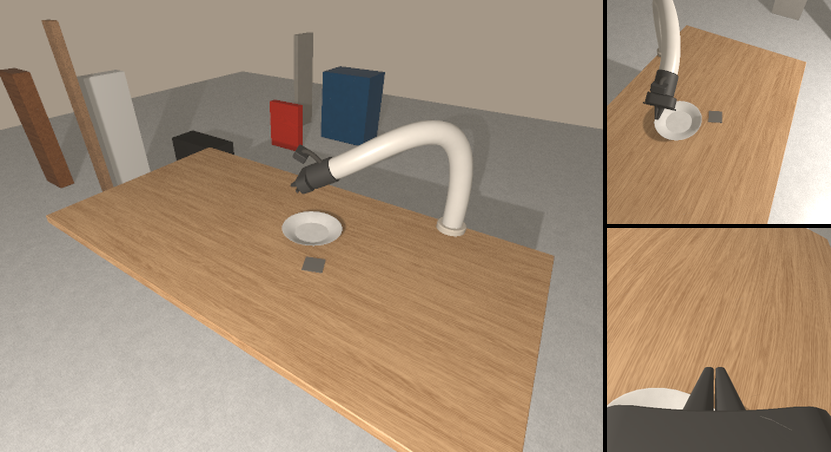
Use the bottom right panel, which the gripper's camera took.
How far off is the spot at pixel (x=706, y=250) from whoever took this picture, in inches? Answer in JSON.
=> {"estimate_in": 14.7}
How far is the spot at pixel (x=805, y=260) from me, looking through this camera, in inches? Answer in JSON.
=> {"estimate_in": 17.5}
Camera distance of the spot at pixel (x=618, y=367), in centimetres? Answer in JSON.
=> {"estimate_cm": 22.7}
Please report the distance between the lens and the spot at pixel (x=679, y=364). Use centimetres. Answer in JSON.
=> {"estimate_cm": 24.8}
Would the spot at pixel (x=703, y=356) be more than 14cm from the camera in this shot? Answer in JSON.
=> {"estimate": true}
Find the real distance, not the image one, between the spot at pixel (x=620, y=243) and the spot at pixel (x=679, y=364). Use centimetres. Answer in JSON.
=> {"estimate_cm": 32.7}
